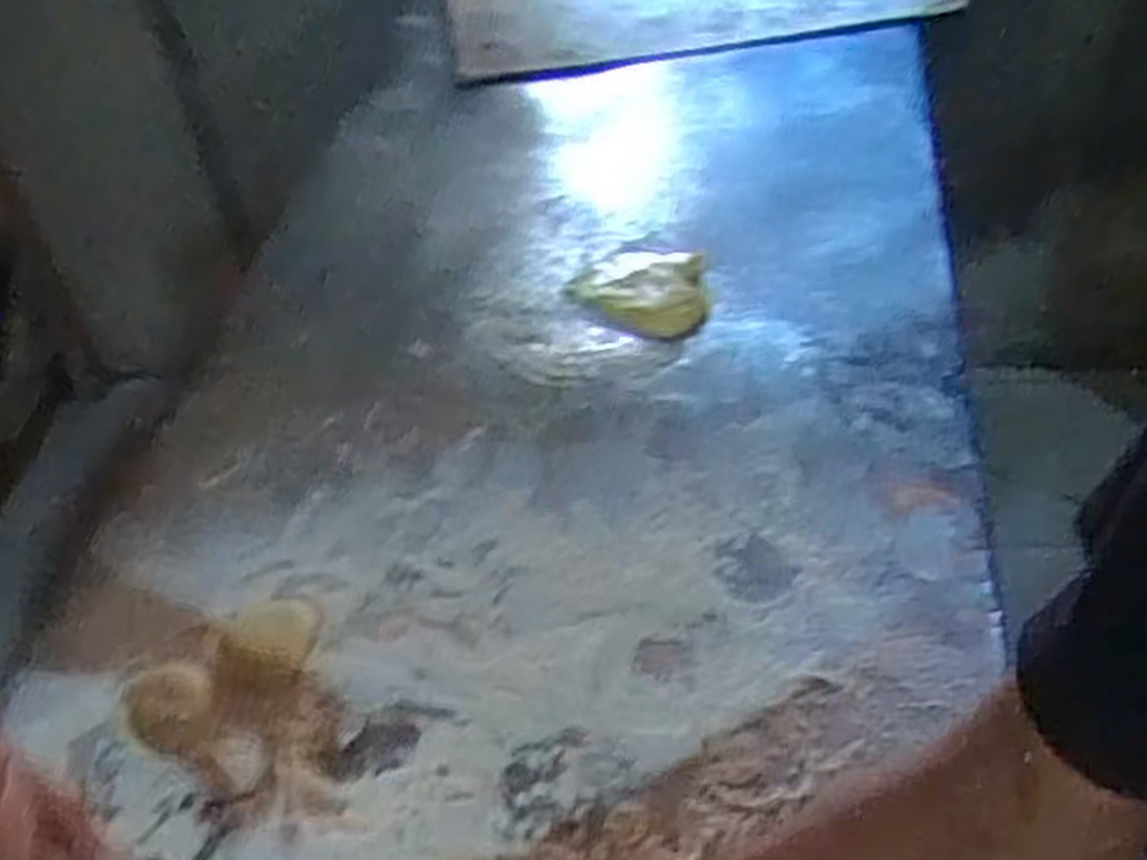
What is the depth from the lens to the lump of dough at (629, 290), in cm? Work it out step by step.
Edge pixels: (564, 291), (710, 294)
True size across the view ~ 12.6 cm
Size in the image = sqrt((710 - 564)**2 + (294 - 291)**2) = 146 px
Focal length ~ 1100 px
Distance from the camera = focal length * true size / size in the image = 1100 * 12.6 / 146 = 94.9 cm
